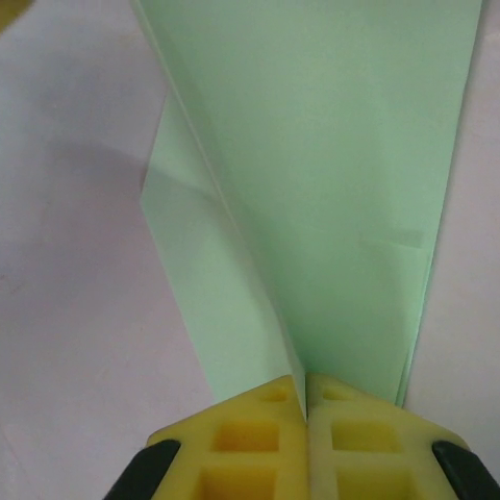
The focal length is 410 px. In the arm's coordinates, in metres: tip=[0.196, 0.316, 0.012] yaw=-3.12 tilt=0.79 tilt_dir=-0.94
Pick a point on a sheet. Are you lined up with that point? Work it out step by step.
Sheet: pixel (324, 177)
Where the gripper would land if it went straight down: (313, 394)
Error right in the picture ≈ 0.004 m
Error up in the picture ≈ 0.052 m
Picture right, in the arm's axes = (cos(yaw), sin(yaw)) = (cos(-3.12), sin(-3.12)) = (-1.000, -0.022)
Picture up, in the arm's axes = (-sin(yaw), cos(yaw)) = (0.022, -1.000)
Move = error right × picture right + error up × picture up = 0.004 × (-1.000, -0.022) + 0.052 × (0.022, -1.000) = (-0.003, -0.052) m
Target = tip + move = (0.196, 0.316) + (-0.003, -0.052) = (0.193, 0.264) m
Distance to move = √((-0.003)² + (-0.052)²) = 0.052 m
Lined up (within 0.02 m)? 0.052 ≥ 0.02, so no
